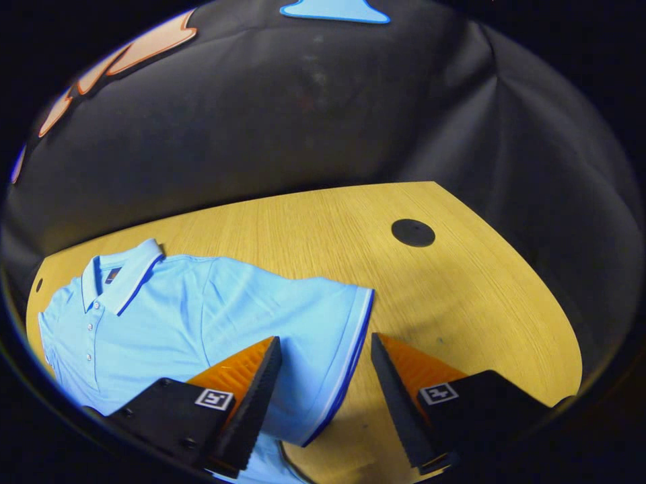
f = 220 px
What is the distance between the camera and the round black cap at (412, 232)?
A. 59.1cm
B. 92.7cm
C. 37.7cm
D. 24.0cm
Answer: D
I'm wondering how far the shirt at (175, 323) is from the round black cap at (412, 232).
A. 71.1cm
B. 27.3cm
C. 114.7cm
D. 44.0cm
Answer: B
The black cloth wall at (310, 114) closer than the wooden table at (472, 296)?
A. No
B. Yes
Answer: A
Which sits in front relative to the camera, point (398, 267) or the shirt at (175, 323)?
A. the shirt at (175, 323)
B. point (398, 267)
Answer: A
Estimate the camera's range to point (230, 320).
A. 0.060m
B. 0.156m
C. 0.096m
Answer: B
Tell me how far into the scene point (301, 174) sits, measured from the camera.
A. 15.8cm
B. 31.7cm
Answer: B
